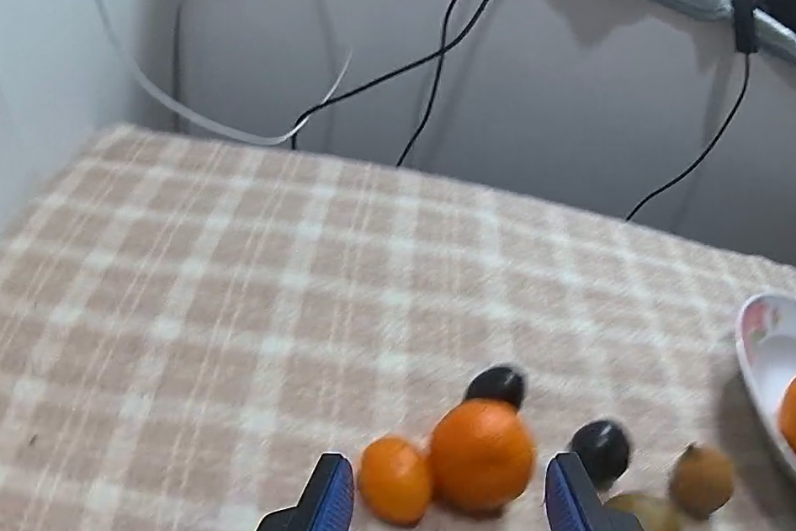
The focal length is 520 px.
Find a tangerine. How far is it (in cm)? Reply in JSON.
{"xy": [395, 478], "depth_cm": 15.9}
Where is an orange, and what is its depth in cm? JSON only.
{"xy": [483, 457], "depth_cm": 16.2}
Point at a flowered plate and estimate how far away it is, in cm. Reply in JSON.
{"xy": [765, 331], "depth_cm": 27.4}
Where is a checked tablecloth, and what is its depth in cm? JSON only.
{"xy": [209, 297], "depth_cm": 20.7}
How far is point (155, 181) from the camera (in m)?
0.249
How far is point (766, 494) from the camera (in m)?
0.216
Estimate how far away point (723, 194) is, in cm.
51.8
